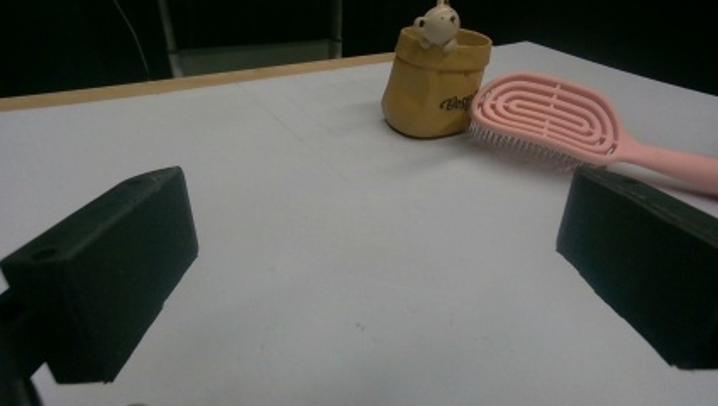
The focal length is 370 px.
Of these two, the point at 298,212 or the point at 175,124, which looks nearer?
the point at 298,212

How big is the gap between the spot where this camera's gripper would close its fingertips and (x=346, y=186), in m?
0.148

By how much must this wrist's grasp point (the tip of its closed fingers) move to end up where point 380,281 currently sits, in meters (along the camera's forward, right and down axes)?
(0.081, 0.006, 0.045)

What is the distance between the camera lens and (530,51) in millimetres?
603

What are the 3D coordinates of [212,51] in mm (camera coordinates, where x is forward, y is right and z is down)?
(1566, -630, -651)

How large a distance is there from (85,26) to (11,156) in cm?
138.5

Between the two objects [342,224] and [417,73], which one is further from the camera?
[417,73]

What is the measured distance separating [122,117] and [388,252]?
266 millimetres

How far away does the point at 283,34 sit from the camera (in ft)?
5.534

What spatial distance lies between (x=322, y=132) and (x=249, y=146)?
0.208ft

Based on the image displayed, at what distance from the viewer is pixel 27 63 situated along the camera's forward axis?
1260mm

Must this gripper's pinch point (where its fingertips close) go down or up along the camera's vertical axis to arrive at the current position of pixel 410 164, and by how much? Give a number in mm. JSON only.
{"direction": "up", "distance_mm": 25}

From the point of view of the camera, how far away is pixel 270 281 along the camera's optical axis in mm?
184

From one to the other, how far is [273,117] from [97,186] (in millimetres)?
152

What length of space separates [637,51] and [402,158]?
1.139 metres

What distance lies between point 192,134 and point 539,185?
27.6cm

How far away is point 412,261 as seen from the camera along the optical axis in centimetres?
20.2

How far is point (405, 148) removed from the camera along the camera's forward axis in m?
0.308

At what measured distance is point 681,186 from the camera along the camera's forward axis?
0.943 feet

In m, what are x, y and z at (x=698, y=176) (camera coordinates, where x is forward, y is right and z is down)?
(0.270, 0.251, -0.020)

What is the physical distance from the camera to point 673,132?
37.7 cm

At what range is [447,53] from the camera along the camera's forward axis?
277 millimetres

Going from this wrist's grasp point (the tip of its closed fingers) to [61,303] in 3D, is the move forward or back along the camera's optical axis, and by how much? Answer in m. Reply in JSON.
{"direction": "back", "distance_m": 0.053}

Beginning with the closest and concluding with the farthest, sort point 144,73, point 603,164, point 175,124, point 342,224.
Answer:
point 342,224
point 603,164
point 175,124
point 144,73

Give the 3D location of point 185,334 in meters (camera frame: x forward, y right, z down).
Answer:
(0.157, -0.075, 0.056)

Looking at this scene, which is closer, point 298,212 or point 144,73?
point 298,212

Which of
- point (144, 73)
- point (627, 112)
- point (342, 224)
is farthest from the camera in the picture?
point (144, 73)
